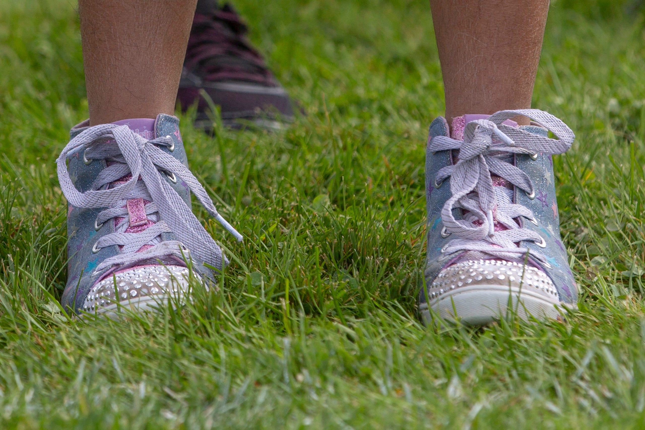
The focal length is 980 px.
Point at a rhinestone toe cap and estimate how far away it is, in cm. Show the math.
Position in the image: (492, 278)
Endpoints: (437, 276), (550, 279)
Size in pixels = sqrt((550 - 437)^2 + (279 - 276)^2) = 113 px
Real size: about 6.2 cm
Depth = focal length * real size / size in pixels = 980 * 6.2 / 113 = 53.8 cm
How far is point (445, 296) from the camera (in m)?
0.528
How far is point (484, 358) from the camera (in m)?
0.493
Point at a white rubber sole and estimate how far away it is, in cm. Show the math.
Position in the image: (490, 304)
Endpoints: (420, 307), (565, 304)
Size in pixels = sqrt((565 - 420)^2 + (307 - 304)^2) = 145 px
Real size: about 7.7 cm
Depth = focal length * real size / size in pixels = 980 * 7.7 / 145 = 52.0 cm
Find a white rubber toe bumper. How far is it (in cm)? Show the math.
Position in the image: (491, 292)
Endpoints: (427, 293), (556, 292)
Size in pixels = sqrt((556 - 427)^2 + (293 - 292)^2) = 129 px
Real size: about 6.9 cm
Depth = focal length * real size / size in pixels = 980 * 6.9 / 129 = 52.4 cm
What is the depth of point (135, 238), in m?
0.563
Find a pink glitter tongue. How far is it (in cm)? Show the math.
Position in the image: (496, 179)
Endpoints: (472, 114), (482, 255)
Size in pixels = sqrt((482 - 472)^2 + (255 - 114)^2) = 141 px
Real size: about 8.4 cm
Depth = focal length * real size / size in pixels = 980 * 8.4 / 141 = 58.4 cm
